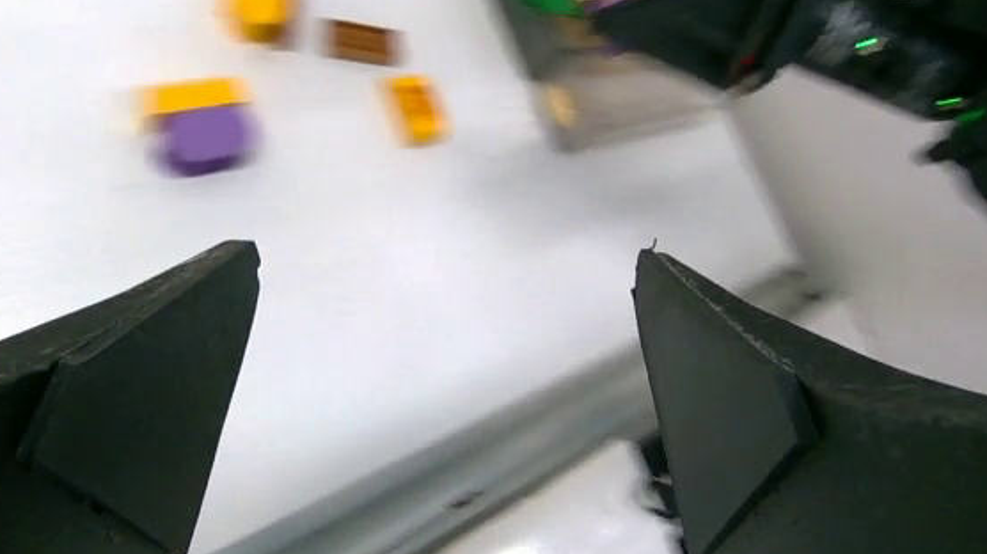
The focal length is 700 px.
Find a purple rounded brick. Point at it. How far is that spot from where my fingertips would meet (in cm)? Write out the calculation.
Where the fingertips would meet: pixel (441, 262), depth: about 14.9 cm
Purple rounded brick: pixel (205, 141), depth: about 47.5 cm
Forward = object depth - fingertip depth = 47.5 - 14.9 = 32.6 cm
Right of the fingertips: about -17.5 cm
Down from the fingertips: about -4.6 cm
Distance = sqrt(forward^2 + right^2 + down^2) = sqrt(32.6^2 + (-17.5)^2 + (-4.6)^2) = 37.3 cm
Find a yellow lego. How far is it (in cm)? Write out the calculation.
Pixel: (418, 110)
Edge pixels: (403, 77), (431, 143)
Apparent span = sqrt((431 - 403)^2 + (143 - 77)^2) = 72 px
Physical span: about 6.1 cm
Depth = focal length * physical span / apparent span = 700 * 6.1 / 72 = 59.3 cm
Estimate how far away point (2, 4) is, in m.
0.471
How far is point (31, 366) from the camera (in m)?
0.080
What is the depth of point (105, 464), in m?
0.090
